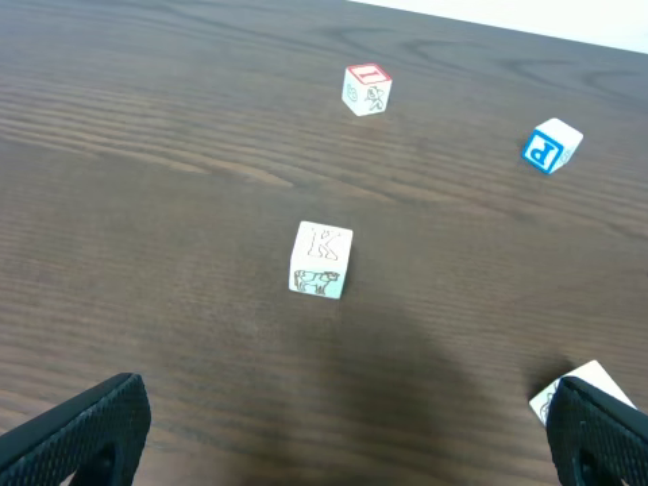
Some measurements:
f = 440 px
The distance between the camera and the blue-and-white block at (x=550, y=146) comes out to 33.9 centimeters.
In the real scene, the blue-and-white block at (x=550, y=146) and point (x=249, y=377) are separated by 28.6 centimeters, point to point.
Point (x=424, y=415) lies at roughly 21.6 centimeters from the camera.
